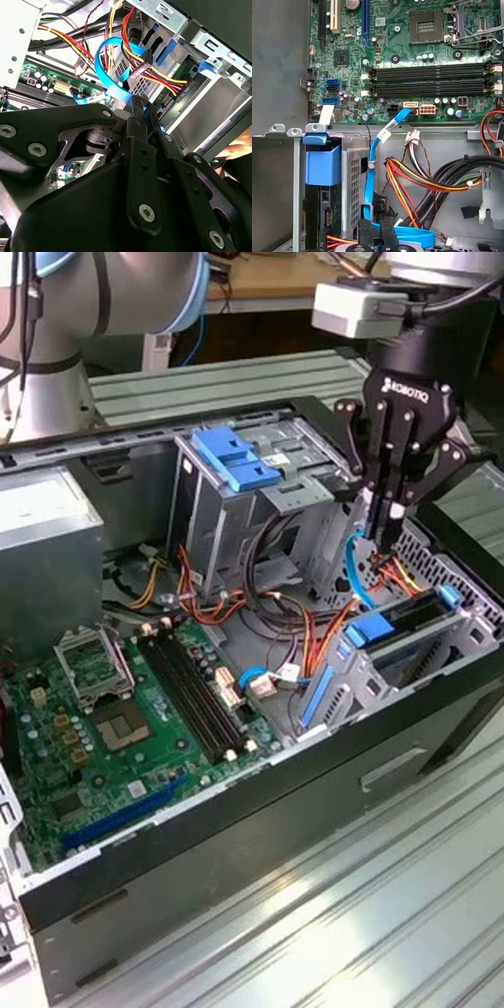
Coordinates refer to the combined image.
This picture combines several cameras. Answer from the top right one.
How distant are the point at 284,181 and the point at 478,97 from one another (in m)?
0.25

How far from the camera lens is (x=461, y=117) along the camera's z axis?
312 mm

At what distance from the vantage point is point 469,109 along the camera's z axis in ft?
1.03

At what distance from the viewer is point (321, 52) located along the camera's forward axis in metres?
0.35

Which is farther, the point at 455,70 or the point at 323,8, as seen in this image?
the point at 323,8

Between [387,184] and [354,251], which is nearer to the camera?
[354,251]

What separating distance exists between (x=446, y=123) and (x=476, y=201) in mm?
100

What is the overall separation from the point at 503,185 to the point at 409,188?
11.0cm

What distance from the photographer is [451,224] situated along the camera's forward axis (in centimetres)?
32.5

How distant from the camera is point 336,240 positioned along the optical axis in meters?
0.19

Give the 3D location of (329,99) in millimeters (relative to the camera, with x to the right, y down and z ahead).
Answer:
(-64, -35, 346)

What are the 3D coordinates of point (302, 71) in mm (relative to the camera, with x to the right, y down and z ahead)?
(-100, -73, 346)

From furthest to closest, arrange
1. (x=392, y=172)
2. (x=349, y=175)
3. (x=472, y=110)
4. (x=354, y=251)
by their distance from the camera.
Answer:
1. (x=472, y=110)
2. (x=392, y=172)
3. (x=349, y=175)
4. (x=354, y=251)

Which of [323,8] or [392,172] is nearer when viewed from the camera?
[392,172]

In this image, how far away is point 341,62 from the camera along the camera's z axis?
0.35 meters

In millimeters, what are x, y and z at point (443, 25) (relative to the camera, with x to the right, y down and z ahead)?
(79, -122, 325)

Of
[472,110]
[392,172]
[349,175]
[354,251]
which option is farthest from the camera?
[472,110]

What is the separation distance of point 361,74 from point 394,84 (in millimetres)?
47

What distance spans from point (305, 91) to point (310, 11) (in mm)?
115

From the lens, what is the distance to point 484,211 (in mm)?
265

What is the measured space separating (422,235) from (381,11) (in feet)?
0.90

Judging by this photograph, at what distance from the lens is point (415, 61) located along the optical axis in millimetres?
330

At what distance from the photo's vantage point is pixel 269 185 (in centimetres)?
26.8
